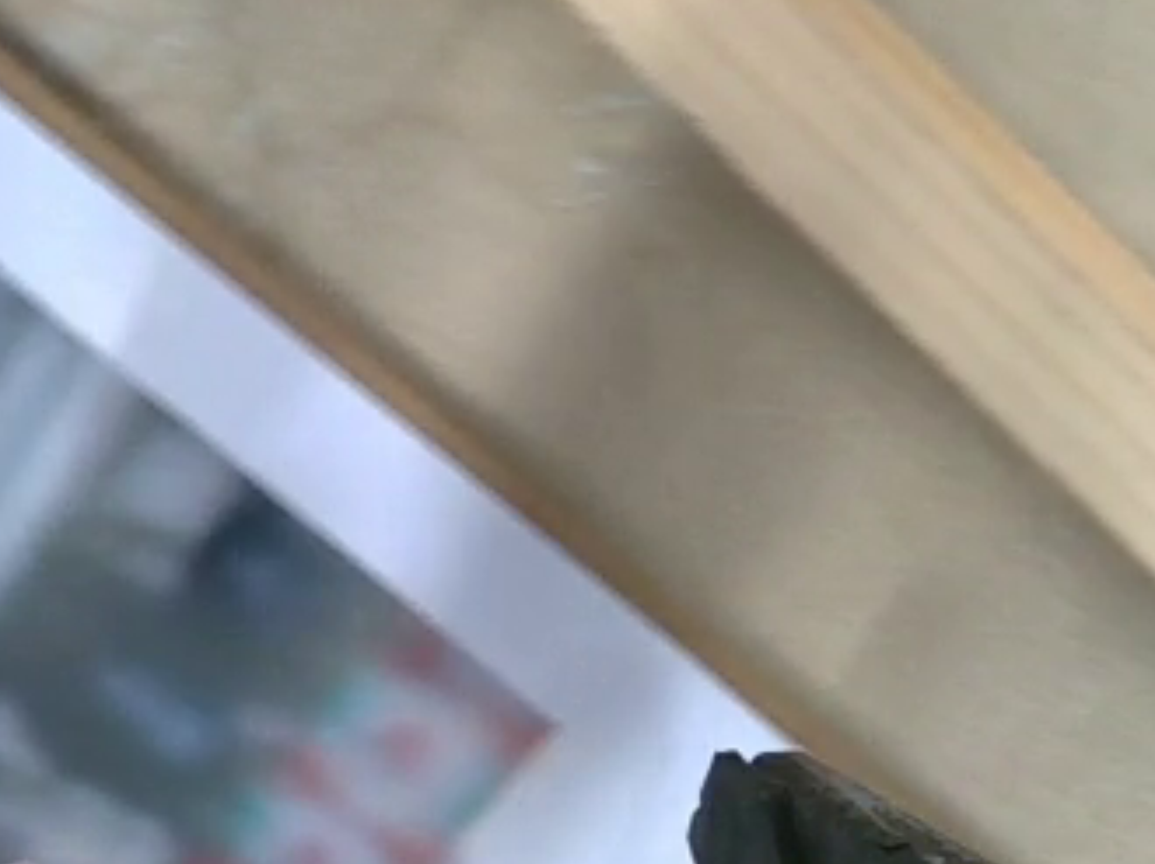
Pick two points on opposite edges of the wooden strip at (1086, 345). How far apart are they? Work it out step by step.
Actual size ≈ 2.1 cm
Endpoints: (1006, 429), (1151, 278)
Apparent size = sqrt((1151 - 1006)^2 + (429 - 278)^2) = 209 px
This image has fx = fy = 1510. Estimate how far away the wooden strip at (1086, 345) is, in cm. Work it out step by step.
Distance = focal length * actual size / apparent size = 1510 * 2.1 / 209 = 15.2 cm
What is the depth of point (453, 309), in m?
0.173
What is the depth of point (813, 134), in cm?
15.8
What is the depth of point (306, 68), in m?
0.169
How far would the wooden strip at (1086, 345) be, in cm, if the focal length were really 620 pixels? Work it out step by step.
Distance = focal length * actual size / apparent size = 620 * 2.1 / 209 = 6.2 cm
